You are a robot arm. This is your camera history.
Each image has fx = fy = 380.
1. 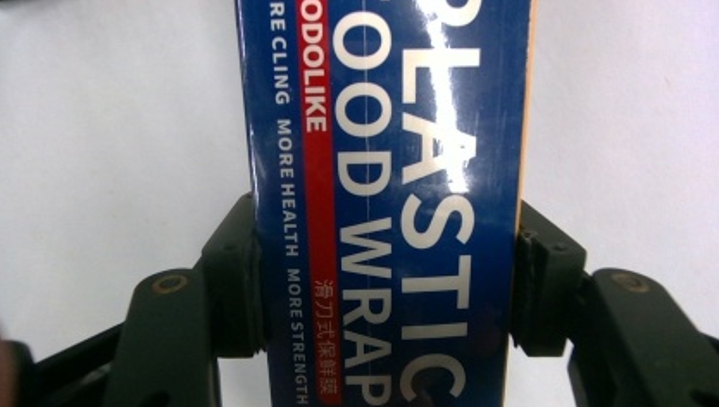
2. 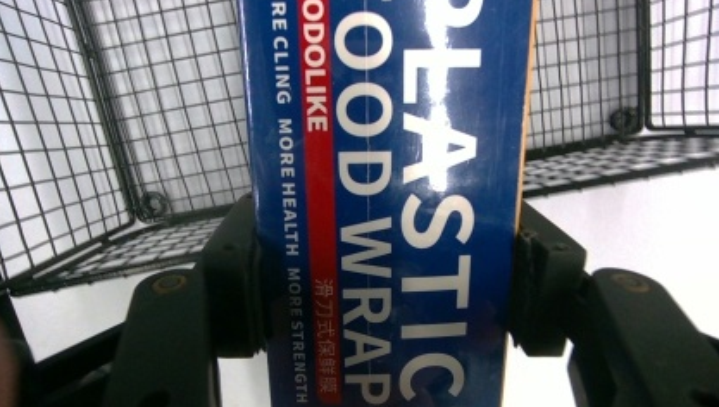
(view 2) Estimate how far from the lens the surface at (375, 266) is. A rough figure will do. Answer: 78 mm.
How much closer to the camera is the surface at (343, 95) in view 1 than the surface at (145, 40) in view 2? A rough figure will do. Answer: 126 mm.
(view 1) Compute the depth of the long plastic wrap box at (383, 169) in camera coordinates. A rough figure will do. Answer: 77 mm.
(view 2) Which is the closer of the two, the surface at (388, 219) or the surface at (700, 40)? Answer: The surface at (388, 219).
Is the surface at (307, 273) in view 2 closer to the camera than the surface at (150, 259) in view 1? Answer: Yes.
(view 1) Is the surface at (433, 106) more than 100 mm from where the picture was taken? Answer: No.
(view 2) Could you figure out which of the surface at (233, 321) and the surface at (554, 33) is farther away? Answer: The surface at (554, 33).
